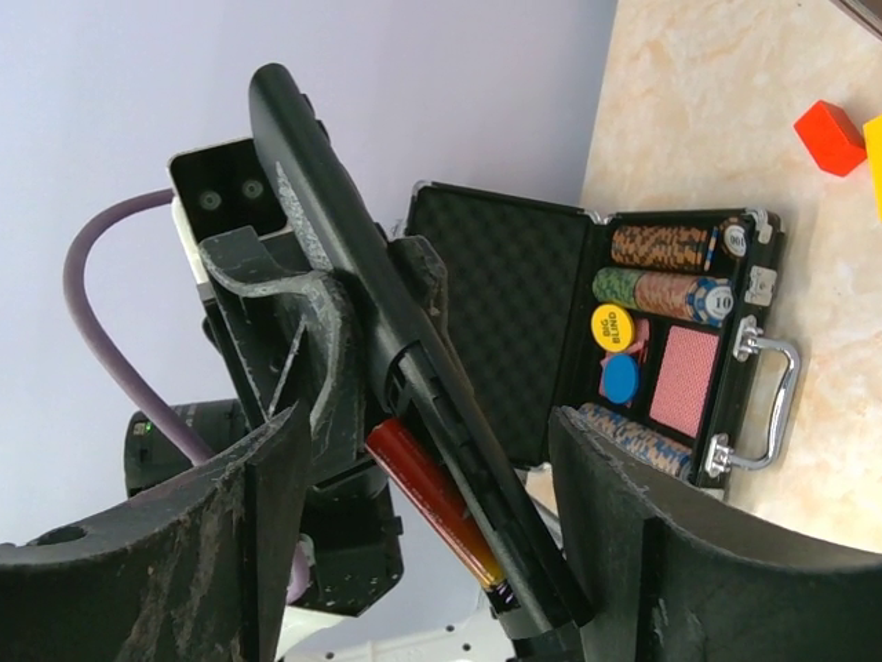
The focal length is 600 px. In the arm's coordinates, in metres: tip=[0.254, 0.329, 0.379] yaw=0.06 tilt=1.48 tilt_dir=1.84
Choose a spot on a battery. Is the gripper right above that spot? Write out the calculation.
Battery: pixel (433, 504)
Spot straight below the gripper: (429, 417)
Offset right in the picture ≈ 0.011 m
Offset up in the picture ≈ -0.024 m
Picture right, in the arm's axes = (cos(yaw), sin(yaw)) = (cos(0.06), sin(0.06)) = (0.998, 0.060)
Picture up, in the arm's axes = (-sin(yaw), cos(yaw)) = (-0.060, 0.998)
Move = offset right × picture right + offset up × picture up = 0.011 × (0.998, 0.060) + (-0.024) × (-0.060, 0.998) = (0.012, -0.023) m
Target = tip + move = (0.254, 0.329) + (0.012, -0.023) = (0.266, 0.306) m
Distance to move = √(0.012² + (-0.023)²) = 0.026 m
Lined up (within 0.02 m)? 0.026 ≥ 0.02, so no
